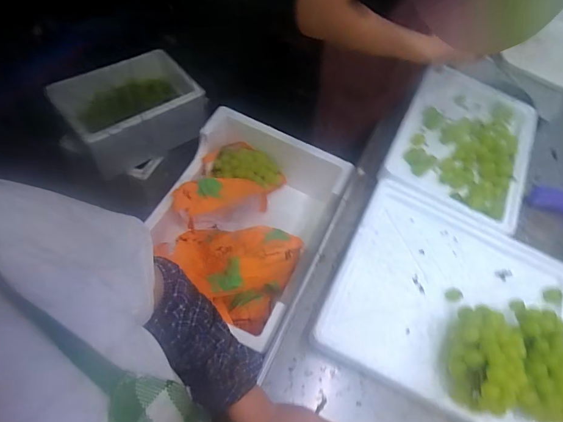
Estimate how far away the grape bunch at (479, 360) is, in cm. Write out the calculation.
Opposite edges: (484, 305), (484, 412)
Physical size ≈ 17.1 cm
Size in the image = 412 - 305 = 107 px
Focal length ≈ 370 px
Distance from the camera = focal length · physical size / size in the image = 370 · 17.1 / 107 = 59.1 cm
